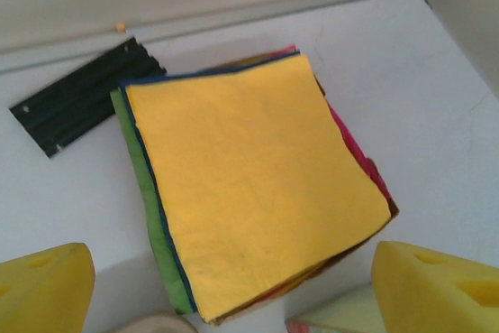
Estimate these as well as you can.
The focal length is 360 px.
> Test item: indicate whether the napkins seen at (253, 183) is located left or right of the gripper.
right
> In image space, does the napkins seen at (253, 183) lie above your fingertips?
yes
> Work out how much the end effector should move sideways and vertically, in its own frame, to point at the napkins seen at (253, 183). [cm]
2.1 to the right, 11.1 down
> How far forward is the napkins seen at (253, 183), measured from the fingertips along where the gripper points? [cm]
19.8
